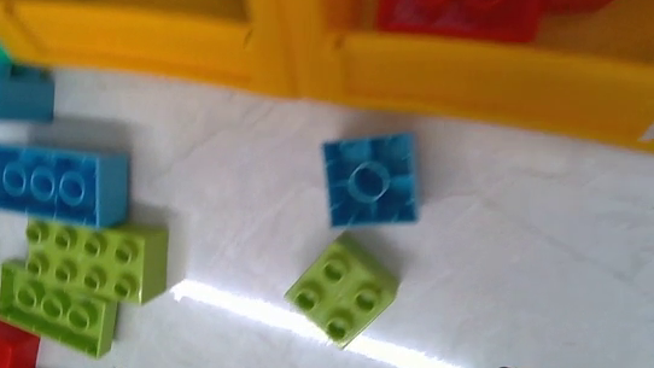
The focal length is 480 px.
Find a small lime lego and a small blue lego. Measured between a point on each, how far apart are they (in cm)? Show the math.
Small lime lego: pixel (342, 287), depth ≈ 18.0 cm
Small blue lego: pixel (371, 177), depth ≈ 17.0 cm
Gap across the image ≈ 4.2 cm
Depth gap = 18.0 - 17.0 = 1.0 cm
Distance = sqrt(gap across the image^2 + depth gap^2) = sqrt(4.2^2 + 1.0^2) = 4.3 cm
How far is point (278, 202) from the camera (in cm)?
20.2
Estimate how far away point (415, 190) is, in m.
0.16
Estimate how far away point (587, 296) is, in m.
0.17
